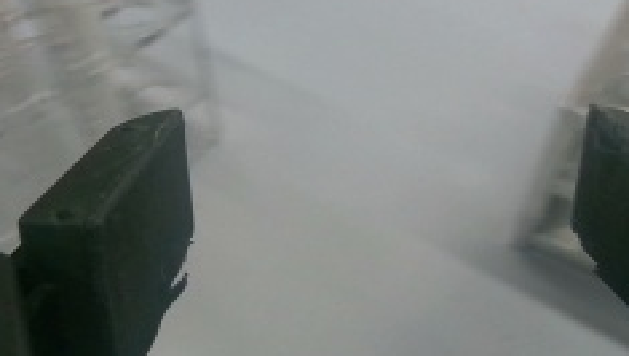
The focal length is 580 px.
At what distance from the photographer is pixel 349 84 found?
282mm

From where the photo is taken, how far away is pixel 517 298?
0.673 ft

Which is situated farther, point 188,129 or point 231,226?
point 188,129

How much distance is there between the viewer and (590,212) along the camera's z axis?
9.5 cm

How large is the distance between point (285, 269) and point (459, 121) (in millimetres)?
108

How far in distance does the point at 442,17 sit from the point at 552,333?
18.6 cm

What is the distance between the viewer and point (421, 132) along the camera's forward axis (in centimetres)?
26.0

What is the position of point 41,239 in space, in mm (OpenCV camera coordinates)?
(-32, 7, 70)

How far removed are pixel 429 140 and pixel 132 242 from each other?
0.638 ft

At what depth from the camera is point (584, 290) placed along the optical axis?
0.676 ft

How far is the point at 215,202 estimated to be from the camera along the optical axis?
0.237 meters

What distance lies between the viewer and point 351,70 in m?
0.288

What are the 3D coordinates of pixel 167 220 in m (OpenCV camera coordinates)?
(-0.022, 0.006, 0.091)

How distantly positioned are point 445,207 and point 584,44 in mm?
140

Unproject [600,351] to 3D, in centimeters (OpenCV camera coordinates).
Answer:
(9.6, 5.8, 19.2)

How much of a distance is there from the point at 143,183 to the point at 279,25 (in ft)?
0.810

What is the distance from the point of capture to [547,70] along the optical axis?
0.284 meters

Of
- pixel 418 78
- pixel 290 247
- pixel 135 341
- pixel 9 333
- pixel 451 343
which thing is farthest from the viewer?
pixel 418 78

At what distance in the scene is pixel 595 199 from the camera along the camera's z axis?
94mm

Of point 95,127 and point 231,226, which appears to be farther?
point 231,226

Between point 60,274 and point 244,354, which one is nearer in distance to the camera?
point 60,274

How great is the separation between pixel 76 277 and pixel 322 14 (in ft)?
0.888

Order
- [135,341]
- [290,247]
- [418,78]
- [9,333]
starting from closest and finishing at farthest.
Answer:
[9,333]
[135,341]
[290,247]
[418,78]
